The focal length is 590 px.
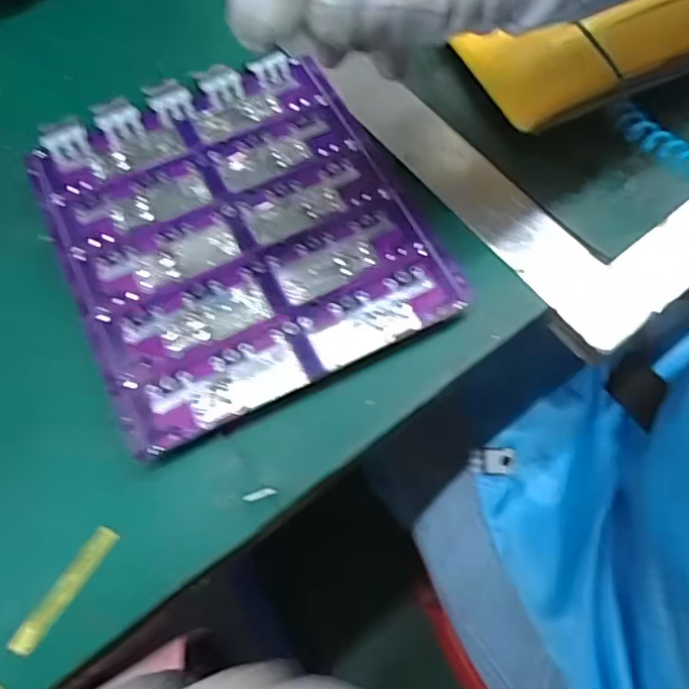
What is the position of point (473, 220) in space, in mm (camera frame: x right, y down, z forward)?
(58, -56, 264)

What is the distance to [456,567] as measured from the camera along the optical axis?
370 mm

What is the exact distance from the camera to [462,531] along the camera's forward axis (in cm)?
36.6

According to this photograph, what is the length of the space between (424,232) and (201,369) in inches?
3.76

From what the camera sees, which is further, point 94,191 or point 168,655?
point 94,191

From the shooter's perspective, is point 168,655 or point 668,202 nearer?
point 168,655

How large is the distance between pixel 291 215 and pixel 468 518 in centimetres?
23.2

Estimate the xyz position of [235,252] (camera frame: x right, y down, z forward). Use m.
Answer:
(-0.040, -0.034, 0.215)

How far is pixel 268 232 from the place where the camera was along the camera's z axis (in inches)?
8.61

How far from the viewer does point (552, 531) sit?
0.32 m

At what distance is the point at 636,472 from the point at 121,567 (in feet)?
0.81

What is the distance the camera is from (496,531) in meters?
0.34

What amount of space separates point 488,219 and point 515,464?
0.522 ft

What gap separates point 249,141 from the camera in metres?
0.24

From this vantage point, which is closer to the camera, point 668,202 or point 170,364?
point 170,364

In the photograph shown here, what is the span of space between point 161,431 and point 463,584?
10.06 inches

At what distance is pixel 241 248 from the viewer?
215mm

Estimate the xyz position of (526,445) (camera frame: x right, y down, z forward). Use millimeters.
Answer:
(109, 60, 350)

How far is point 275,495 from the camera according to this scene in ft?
0.63

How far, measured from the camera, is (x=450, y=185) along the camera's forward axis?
0.856 feet

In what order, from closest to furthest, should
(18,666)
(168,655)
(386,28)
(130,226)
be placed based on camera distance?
1. (386,28)
2. (18,666)
3. (168,655)
4. (130,226)

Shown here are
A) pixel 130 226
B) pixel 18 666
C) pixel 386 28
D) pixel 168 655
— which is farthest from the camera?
pixel 130 226
